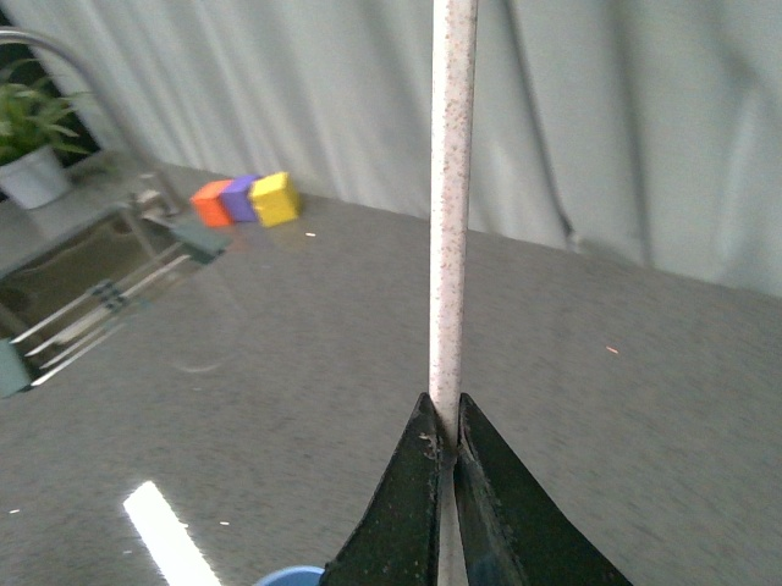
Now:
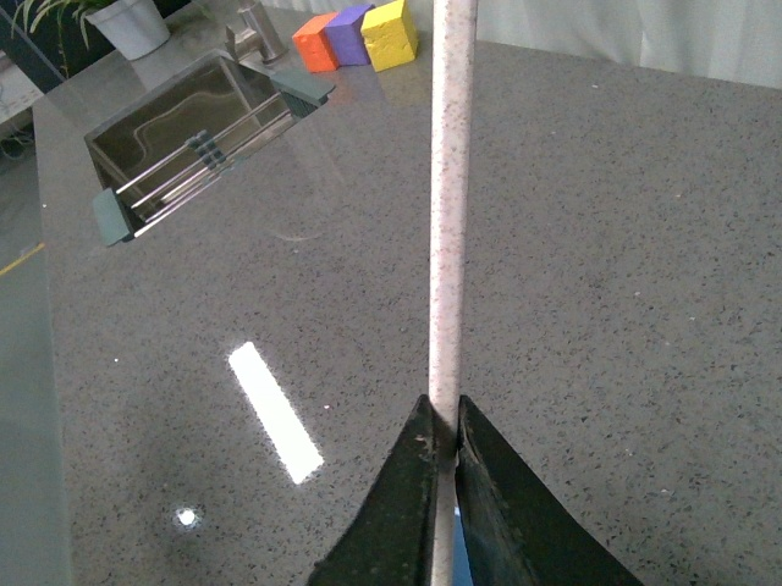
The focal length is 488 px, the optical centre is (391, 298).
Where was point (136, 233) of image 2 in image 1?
[36, 382]
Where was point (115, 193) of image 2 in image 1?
[11, 343]
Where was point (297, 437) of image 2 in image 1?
[199, 555]
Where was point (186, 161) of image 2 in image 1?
[87, 308]
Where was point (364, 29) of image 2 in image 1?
[253, 196]
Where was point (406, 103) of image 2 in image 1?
[290, 254]
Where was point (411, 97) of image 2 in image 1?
[294, 249]
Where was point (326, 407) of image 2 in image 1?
[224, 523]
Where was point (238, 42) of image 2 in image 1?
[141, 201]
